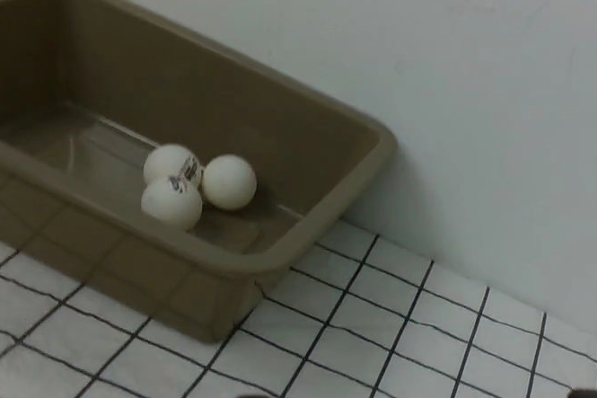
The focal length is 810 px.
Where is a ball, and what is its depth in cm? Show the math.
Pixel: (228, 174)
Edge pixels: (229, 154), (229, 209)
Size in the image = 209 − 154 = 55 px
Actual size ≈ 3.8 cm
Distance from the camera = focal length × actual size ÷ size in the image = 810 × 3.8 ÷ 55 = 56.0 cm
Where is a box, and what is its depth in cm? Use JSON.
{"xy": [29, 84], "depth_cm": 59.3}
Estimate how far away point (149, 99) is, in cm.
60.7
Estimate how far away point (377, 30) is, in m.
0.56
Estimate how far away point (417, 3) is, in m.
0.54
